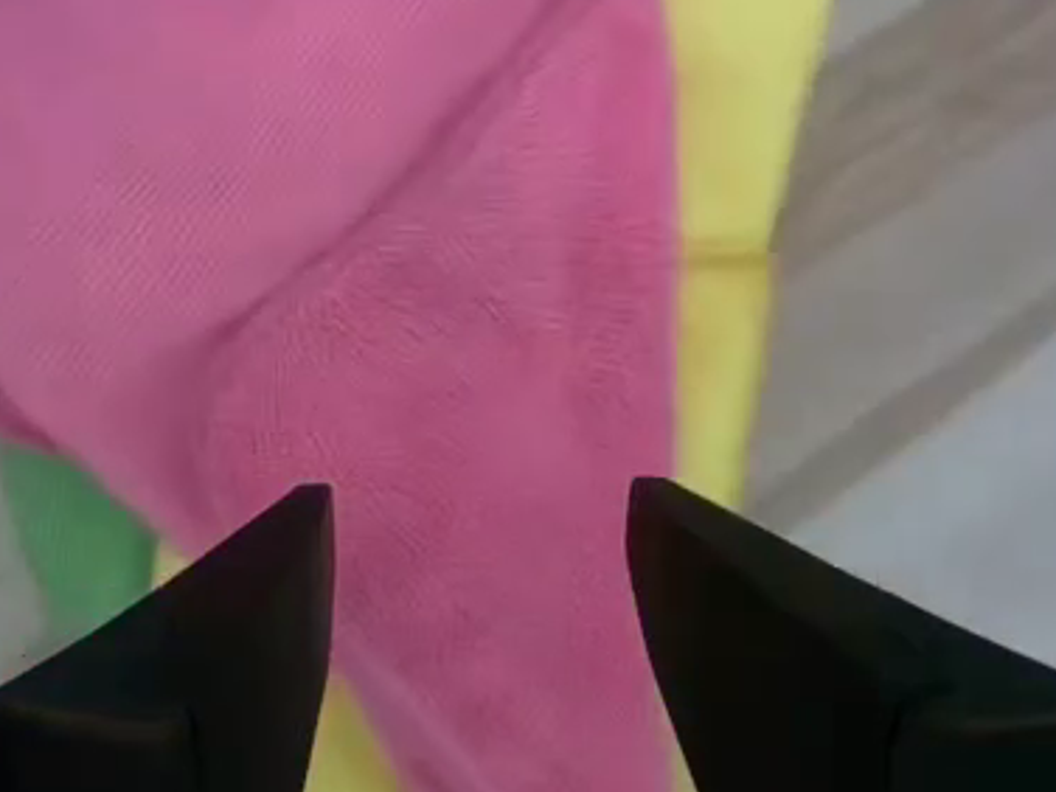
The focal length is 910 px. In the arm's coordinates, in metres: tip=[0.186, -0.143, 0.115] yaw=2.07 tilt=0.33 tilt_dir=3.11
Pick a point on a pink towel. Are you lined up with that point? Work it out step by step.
Pink towel: at (470, 554)
Going straight down, the gripper lands at: (366, 418)
Error right in the image: about 0.022 m
Error up in the image: about -0.030 m
Image right, in the arm's axes = (cos(yaw), sin(yaw)) = (cos(2.07), sin(2.07)) = (-0.479, 0.878)
Image up, in the arm's axes = (-sin(yaw), cos(yaw)) = (-0.878, -0.479)
Move = error right * image right + error up * image up = 0.022 * (-0.479, 0.878) + (-0.030) * (-0.878, -0.479) = (0.016, 0.034) m
New position = tip + move = (0.186, -0.143) + (0.016, 0.034) = (0.202, -0.109) m
Distance to move = sqrt(0.016^2 + 0.034^2) = 0.038 m
Lined up (within 0.02 m)? 0.038 >= 0.02, so no
